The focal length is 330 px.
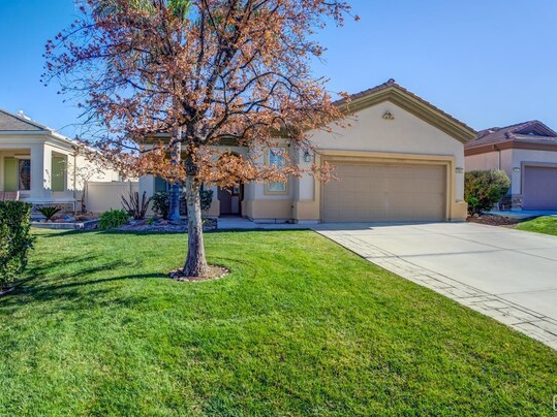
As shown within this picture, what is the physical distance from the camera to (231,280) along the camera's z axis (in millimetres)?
5302

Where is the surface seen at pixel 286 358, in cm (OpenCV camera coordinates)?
(8, 151, 333)

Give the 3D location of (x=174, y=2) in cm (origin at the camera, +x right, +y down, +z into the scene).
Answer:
(-246, -484, 760)

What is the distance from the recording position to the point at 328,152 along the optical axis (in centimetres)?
1274

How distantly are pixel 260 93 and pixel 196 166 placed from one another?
1.75m

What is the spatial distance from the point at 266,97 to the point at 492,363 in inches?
183

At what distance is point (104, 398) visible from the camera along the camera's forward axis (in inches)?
105

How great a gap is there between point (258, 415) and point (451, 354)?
214 cm

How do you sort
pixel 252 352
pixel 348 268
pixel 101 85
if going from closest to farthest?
pixel 252 352, pixel 101 85, pixel 348 268

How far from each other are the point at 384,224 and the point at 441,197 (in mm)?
3443

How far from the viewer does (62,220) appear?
13.3 m

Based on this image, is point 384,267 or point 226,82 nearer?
point 226,82

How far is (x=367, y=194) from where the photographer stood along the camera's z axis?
44.6ft

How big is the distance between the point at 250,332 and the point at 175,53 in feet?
13.3

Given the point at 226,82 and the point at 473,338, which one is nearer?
the point at 473,338

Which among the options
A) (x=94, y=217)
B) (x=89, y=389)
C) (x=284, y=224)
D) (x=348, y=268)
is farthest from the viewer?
(x=94, y=217)

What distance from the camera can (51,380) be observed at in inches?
111

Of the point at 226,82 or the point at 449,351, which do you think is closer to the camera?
the point at 449,351

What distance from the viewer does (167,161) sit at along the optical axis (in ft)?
17.3

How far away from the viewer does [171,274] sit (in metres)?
5.65

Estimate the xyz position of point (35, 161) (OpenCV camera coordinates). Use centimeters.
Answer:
(-1108, -214, 1450)

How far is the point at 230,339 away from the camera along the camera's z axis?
11.8 feet

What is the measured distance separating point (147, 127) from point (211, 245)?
3.72 metres
